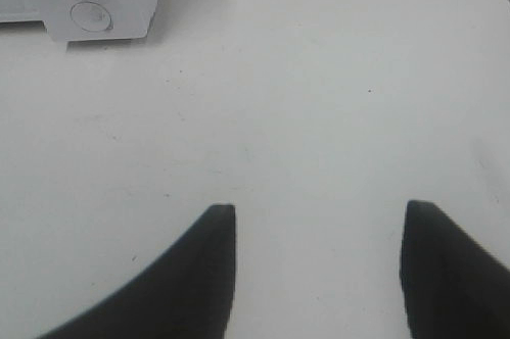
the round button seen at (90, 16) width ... 36 mm
